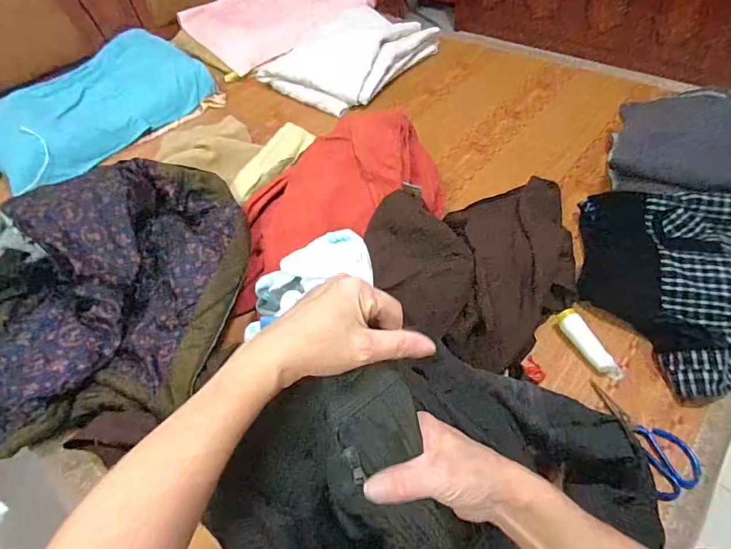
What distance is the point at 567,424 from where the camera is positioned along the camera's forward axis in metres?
0.599

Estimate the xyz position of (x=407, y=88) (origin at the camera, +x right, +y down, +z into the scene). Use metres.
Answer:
(0.133, -0.580, 1.390)

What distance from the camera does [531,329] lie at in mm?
799

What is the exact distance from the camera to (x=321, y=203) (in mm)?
930

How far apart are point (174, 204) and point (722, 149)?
1088 mm

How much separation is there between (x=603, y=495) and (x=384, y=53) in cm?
127.9

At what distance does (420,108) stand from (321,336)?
1128 millimetres

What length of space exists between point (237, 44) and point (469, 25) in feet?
5.002

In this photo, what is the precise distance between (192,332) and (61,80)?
3.432ft

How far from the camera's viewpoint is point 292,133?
1137mm

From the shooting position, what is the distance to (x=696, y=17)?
1.857 meters

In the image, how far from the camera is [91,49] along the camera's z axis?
150.8cm

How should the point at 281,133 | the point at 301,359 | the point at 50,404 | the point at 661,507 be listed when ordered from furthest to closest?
the point at 281,133, the point at 50,404, the point at 661,507, the point at 301,359

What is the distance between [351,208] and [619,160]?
0.627 meters

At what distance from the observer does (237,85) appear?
1462mm

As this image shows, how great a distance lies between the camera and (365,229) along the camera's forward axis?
34.50 inches

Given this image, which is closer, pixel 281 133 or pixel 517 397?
pixel 517 397

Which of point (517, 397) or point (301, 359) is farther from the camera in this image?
point (517, 397)

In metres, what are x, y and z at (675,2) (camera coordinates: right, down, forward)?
(1.291, -1.132, 1.851)

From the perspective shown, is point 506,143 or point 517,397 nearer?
point 517,397

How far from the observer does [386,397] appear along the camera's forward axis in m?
0.340

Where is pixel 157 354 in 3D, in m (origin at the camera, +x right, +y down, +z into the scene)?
(-0.347, 0.134, 0.744)

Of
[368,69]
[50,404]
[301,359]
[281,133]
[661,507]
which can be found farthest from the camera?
[368,69]
